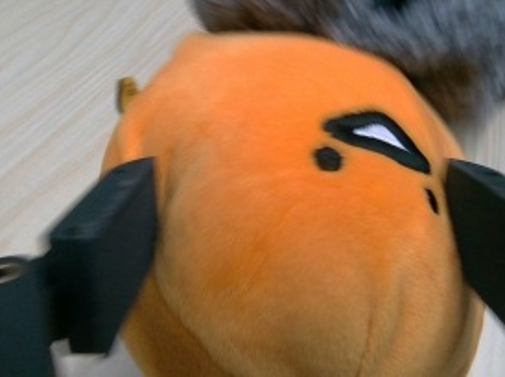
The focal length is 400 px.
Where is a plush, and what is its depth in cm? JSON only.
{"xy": [305, 284], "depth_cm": 7.2}
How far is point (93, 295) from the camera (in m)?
0.062
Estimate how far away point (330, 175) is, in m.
0.081
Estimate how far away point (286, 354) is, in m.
0.071
